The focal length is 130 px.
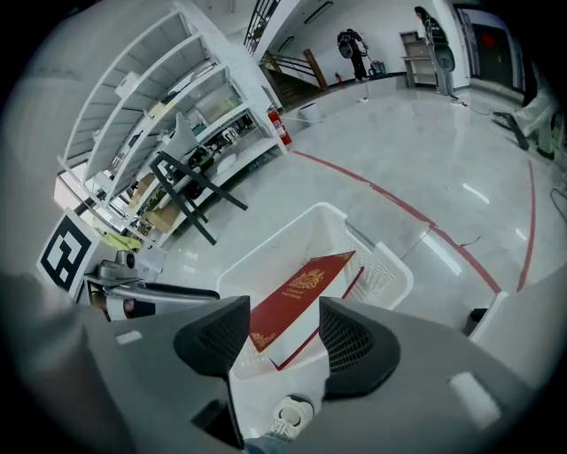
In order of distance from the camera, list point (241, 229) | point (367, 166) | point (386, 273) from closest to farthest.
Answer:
point (386, 273)
point (367, 166)
point (241, 229)

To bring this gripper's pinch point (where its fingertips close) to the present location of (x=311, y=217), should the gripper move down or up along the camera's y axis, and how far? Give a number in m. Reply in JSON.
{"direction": "up", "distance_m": 0.083}

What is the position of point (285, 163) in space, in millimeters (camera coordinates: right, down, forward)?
(21, -575, 1093)

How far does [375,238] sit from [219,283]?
0.492 metres

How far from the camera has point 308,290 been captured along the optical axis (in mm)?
244

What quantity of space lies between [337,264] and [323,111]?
84.58 inches

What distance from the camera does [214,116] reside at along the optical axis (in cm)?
87.1

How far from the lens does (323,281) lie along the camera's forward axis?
24.4cm

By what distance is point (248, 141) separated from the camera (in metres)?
1.551

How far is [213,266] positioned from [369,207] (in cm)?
87.3

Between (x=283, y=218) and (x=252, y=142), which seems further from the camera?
(x=252, y=142)

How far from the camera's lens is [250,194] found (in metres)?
1.055

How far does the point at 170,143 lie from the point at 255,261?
2.485ft

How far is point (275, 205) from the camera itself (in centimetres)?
78.3

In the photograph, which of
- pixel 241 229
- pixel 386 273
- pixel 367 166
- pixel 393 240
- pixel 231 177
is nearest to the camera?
pixel 386 273

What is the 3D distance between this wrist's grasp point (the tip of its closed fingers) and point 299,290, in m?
0.181

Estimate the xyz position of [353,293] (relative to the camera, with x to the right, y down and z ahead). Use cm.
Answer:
(19.5, 17.6, 32.5)

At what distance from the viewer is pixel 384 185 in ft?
1.589

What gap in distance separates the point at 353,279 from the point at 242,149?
190.6 cm

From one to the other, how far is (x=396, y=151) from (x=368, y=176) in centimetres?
28.9

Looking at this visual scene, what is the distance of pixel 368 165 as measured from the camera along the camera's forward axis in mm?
600

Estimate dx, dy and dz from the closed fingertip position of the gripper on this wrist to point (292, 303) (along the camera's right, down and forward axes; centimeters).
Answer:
(2.5, 8.3, 12.3)

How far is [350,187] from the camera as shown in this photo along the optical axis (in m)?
0.579

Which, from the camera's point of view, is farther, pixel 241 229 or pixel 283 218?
pixel 241 229

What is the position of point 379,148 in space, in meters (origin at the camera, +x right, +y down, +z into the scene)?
(0.583, -0.493, 0.636)

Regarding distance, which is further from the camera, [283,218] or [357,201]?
[283,218]

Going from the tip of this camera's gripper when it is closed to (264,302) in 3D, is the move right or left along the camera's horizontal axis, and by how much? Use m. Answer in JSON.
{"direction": "left", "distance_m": 0.039}
